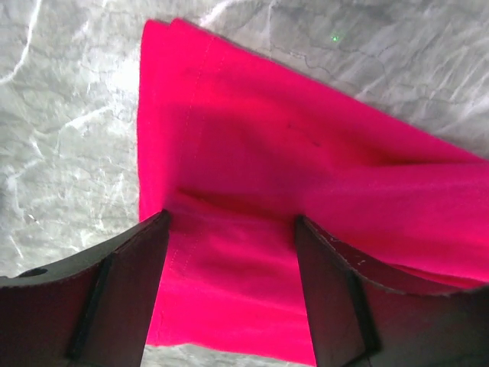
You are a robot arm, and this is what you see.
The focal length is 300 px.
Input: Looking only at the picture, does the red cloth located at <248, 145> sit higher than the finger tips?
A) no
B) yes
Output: B)
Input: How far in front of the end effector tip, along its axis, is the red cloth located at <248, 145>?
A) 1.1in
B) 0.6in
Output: B)
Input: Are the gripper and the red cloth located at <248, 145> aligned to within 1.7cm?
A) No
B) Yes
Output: A)
